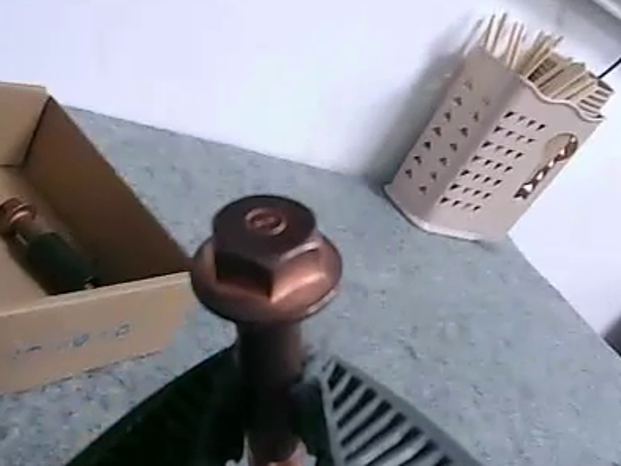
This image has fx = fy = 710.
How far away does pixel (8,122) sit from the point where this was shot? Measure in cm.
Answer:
Maybe 37.7 cm.
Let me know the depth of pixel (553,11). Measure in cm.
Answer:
Looks like 68.4 cm.
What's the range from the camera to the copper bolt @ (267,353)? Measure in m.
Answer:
Roughly 0.111 m from the viewpoint.
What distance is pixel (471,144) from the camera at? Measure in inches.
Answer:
It's roughly 26.0 in from the lens.
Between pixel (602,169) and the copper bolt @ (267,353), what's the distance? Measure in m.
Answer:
Best guess: 0.837 m.
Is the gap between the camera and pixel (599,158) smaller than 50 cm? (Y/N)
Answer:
N
